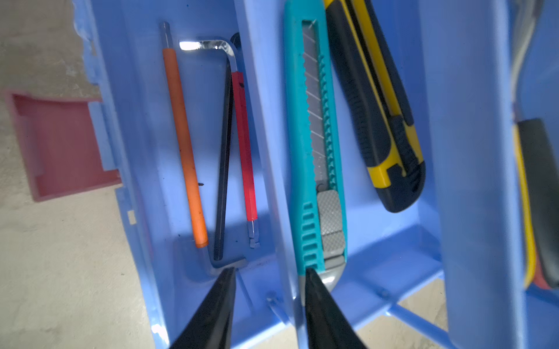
Stretching a string straight from the camera to each, which of the hex keys at [224, 167] or the teal knife at [305, 151] needs more string?

the hex keys

In 'the hex keys at [224, 167] is ___ the camera than the teal knife at [305, 151]', which phrase, closer to or farther from, would make the sentence right?

farther from

